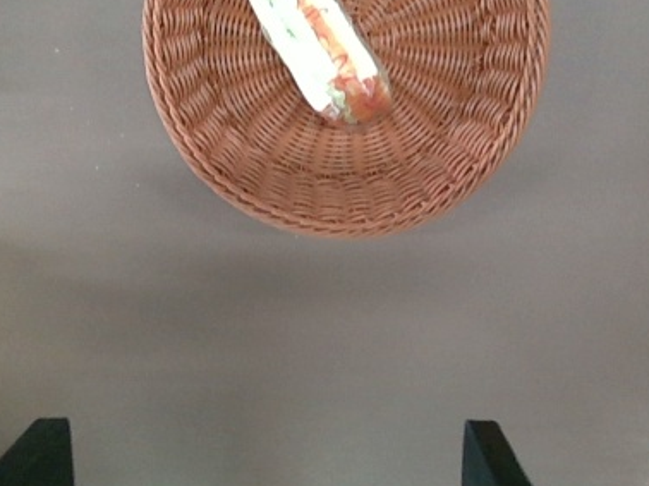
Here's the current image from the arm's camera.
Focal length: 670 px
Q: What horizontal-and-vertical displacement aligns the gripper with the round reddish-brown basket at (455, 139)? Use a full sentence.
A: The horizontal and vertical correction to target the round reddish-brown basket is 120 mm right and 51 mm up.
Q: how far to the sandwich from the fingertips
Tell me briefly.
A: Straight-line range from the fingertips to the sandwich: 323 mm.
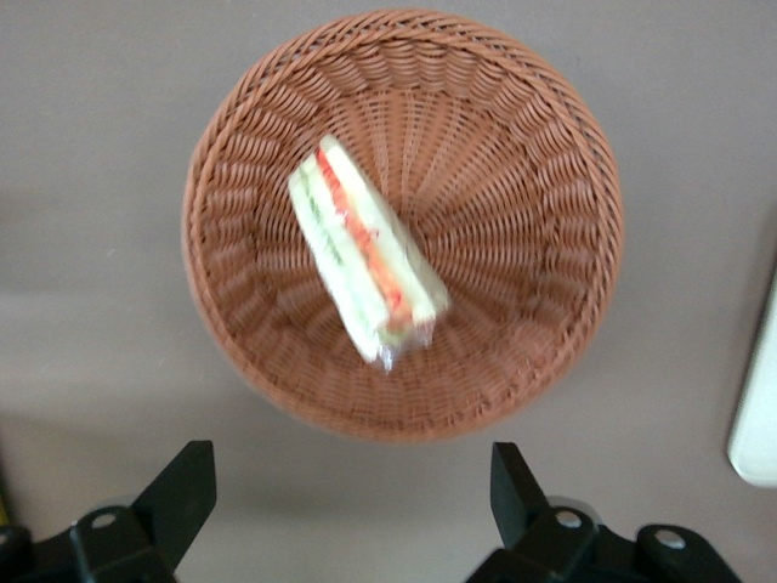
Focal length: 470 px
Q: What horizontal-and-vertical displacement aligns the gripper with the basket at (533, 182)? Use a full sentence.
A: The horizontal and vertical correction to target the basket is 116 mm right and 105 mm up.
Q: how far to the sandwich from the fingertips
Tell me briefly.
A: Straight-line range from the fingertips to the sandwich: 129 mm.
